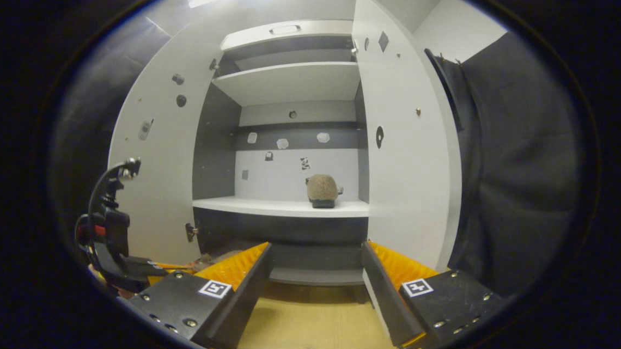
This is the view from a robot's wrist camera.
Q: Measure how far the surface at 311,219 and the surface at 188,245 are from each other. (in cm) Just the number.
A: 42.9
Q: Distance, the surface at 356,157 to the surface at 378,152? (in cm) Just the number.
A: 34.7
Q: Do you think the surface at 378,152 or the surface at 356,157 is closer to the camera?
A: surface at 378,152
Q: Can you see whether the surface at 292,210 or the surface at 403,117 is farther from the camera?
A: surface at 292,210
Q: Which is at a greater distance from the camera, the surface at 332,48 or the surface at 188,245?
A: surface at 332,48
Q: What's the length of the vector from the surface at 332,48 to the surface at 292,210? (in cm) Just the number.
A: 64.3
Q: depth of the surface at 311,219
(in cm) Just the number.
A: 61.5
